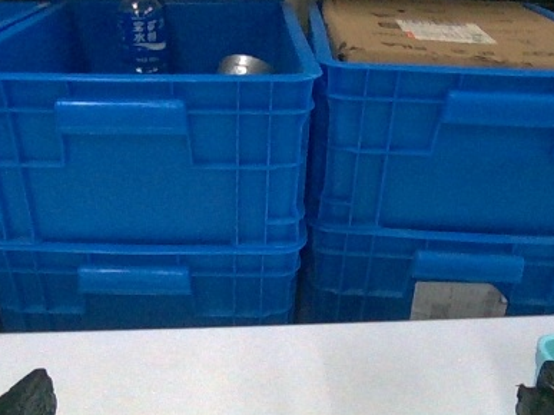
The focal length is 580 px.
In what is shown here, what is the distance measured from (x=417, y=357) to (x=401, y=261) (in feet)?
0.407

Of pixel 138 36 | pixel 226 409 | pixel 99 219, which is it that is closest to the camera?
pixel 226 409

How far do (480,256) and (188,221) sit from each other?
28.2 cm

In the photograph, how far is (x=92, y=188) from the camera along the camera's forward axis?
496 millimetres

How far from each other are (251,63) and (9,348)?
37.5 cm

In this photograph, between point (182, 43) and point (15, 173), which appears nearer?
point (15, 173)

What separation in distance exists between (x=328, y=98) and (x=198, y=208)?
5.85 inches

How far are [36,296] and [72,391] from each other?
148 millimetres

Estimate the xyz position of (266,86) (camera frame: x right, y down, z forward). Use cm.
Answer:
(-0.8, -9.4, 46.0)

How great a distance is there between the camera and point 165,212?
0.511 metres

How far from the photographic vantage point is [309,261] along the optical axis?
1.974ft

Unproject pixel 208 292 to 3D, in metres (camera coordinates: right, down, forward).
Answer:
(-0.066, 0.082, 0.549)

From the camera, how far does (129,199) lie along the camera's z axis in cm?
50.3

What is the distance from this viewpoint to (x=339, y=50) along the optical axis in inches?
21.07

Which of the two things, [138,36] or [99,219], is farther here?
[138,36]

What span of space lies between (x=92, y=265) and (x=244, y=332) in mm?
154

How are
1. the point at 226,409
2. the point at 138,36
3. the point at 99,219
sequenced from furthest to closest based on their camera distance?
the point at 138,36, the point at 99,219, the point at 226,409

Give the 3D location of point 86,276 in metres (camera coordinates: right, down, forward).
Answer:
(-0.174, 0.064, 0.519)

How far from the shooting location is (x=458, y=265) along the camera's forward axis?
56.9 cm

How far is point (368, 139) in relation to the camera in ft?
1.737

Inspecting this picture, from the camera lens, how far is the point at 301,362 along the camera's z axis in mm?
469

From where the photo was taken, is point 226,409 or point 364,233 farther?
point 364,233

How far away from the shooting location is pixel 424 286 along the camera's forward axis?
59.9 cm
